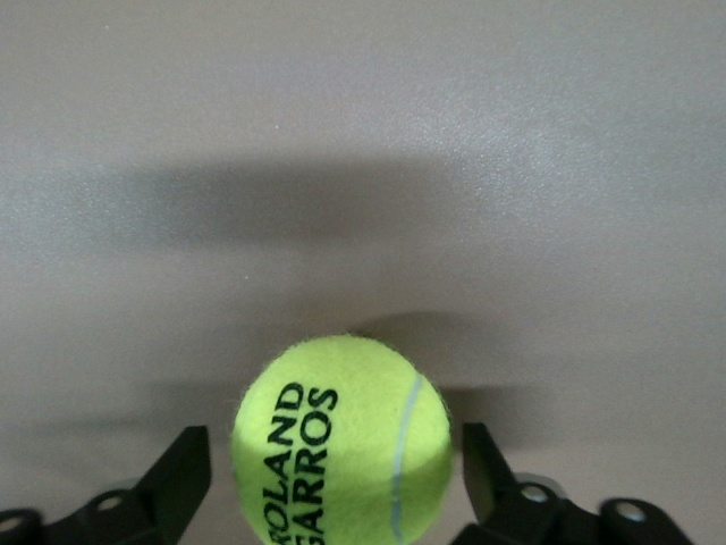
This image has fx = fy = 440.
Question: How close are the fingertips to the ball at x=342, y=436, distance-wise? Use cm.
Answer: 6 cm.

